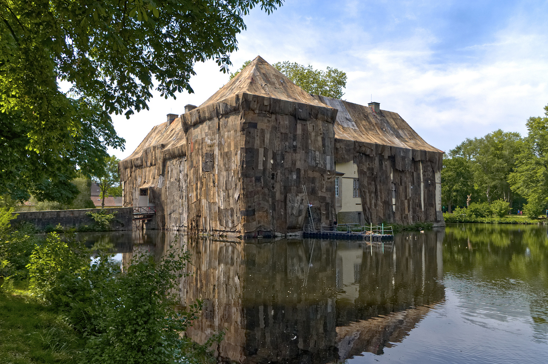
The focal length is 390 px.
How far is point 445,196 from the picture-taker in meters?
61.1

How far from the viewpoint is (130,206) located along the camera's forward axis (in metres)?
48.4

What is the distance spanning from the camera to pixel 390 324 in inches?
339

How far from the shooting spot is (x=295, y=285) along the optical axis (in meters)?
12.2

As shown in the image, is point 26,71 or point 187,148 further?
point 187,148

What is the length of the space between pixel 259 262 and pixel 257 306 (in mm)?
6971

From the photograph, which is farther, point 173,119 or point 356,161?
point 173,119

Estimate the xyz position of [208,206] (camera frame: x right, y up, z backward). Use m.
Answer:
(-5.31, -1.98, -31.65)

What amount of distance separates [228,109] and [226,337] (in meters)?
23.2

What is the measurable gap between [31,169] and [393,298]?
395 inches

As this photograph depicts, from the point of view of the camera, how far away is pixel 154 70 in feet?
26.5

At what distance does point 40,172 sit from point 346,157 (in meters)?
28.1

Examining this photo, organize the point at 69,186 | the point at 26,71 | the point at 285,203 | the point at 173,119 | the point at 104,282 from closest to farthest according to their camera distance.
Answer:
1. the point at 104,282
2. the point at 26,71
3. the point at 69,186
4. the point at 285,203
5. the point at 173,119

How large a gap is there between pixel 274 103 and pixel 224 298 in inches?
810

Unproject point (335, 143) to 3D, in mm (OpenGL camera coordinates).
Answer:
(5380, 3414, -34370)

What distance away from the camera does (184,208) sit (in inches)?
1426

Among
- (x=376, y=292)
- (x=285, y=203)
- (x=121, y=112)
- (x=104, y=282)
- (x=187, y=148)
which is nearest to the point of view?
(x=104, y=282)

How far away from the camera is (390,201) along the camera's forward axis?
128 ft

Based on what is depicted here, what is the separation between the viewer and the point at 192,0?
759 cm

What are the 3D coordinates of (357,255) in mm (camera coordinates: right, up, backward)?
(4150, -3641, -19217)

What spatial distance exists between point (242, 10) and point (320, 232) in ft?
70.4

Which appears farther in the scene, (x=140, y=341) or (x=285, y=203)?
(x=285, y=203)

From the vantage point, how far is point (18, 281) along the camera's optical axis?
30.0ft
